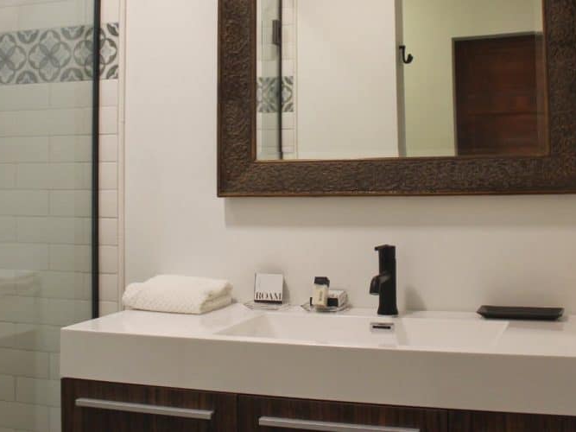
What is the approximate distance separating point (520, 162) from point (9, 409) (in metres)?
1.50

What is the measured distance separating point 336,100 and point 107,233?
866 mm

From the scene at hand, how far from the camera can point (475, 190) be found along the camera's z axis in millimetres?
1619

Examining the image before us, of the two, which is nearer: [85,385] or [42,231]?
[85,385]

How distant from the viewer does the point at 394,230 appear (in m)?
1.71

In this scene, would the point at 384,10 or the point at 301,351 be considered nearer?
the point at 301,351

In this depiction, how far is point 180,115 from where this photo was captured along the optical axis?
191 cm

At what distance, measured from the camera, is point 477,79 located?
1.63 m

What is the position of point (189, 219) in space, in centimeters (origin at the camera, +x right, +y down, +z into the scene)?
(-31, 1, 190)

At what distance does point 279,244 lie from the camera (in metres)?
1.81

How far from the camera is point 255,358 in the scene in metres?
1.31

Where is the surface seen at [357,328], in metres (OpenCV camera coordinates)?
(0.19, 0.30, 1.59)

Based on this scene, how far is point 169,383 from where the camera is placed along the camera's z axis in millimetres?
1374

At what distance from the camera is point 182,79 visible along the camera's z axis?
6.27 ft

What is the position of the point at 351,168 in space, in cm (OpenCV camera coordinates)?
(18, -14, 171)

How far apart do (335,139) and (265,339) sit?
68 centimetres

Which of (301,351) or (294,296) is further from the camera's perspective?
(294,296)

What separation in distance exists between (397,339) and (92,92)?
125 centimetres

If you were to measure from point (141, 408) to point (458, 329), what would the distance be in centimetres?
80

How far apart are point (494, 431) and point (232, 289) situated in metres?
0.90

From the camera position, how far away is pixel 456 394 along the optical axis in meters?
1.20
